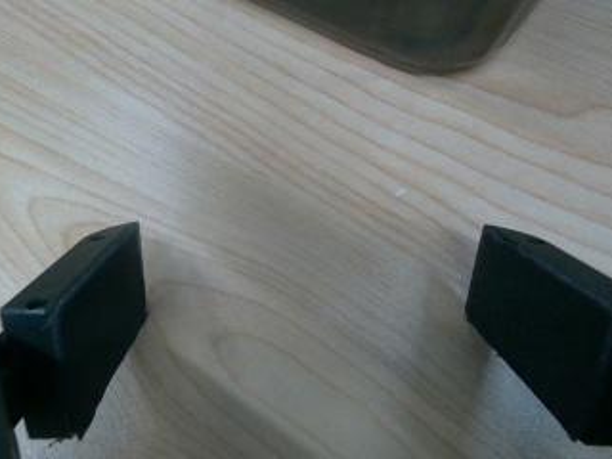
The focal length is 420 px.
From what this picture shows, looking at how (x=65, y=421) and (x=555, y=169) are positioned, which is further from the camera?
(x=555, y=169)

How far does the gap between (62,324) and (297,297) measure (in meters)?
0.057

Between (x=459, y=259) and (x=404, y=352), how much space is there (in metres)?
0.030

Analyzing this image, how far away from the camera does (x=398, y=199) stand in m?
0.119

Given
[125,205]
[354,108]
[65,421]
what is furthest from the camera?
[354,108]

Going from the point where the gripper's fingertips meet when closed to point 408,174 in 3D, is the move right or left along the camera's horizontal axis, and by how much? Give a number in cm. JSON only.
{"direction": "right", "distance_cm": 3.1}

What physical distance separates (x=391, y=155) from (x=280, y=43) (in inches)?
2.34

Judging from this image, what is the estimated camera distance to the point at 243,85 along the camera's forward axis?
0.444ft

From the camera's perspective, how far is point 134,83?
13.2 centimetres

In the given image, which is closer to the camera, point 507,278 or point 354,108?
point 507,278

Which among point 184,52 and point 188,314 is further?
point 184,52

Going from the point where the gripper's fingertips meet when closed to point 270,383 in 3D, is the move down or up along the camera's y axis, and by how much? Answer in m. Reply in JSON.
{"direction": "down", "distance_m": 0.028}

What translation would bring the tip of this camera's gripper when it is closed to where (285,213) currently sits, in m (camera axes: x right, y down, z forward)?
(-0.003, -0.011, 0.001)

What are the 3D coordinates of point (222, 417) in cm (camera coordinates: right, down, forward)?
(-1.8, 4.1, 8.8)

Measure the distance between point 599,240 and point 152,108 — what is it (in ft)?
0.438

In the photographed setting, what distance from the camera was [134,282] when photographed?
82 mm

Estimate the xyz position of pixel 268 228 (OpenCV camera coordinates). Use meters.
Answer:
(-0.010, 0.000, 0.111)

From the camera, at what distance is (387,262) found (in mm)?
109

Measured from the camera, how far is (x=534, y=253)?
3.05 inches

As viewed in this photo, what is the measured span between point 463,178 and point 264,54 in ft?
0.254

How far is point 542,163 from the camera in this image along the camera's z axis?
0.129 metres

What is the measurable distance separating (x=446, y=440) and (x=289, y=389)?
3.5 centimetres

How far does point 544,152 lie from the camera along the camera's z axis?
13.1cm

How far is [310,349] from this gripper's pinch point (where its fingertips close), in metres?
0.027

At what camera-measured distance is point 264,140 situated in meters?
0.125

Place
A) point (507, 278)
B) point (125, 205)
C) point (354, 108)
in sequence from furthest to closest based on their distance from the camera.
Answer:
point (354, 108)
point (125, 205)
point (507, 278)

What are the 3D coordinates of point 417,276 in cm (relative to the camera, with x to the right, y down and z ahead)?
(2.8, 1.2, 10.8)
